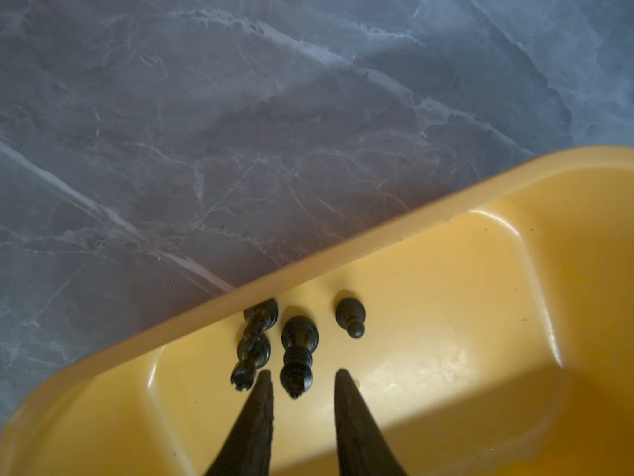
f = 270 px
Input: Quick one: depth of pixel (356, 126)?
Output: That's 13.6 cm.
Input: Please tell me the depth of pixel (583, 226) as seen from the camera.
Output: 11.2 cm or so.
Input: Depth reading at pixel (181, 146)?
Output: I'd say 13.4 cm.
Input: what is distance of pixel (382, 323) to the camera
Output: 14.5 cm or so.
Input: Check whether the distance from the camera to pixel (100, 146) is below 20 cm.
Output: Yes.
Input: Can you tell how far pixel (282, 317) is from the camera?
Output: About 14.3 cm.
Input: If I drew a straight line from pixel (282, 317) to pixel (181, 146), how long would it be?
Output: They're about 9.9 cm apart.
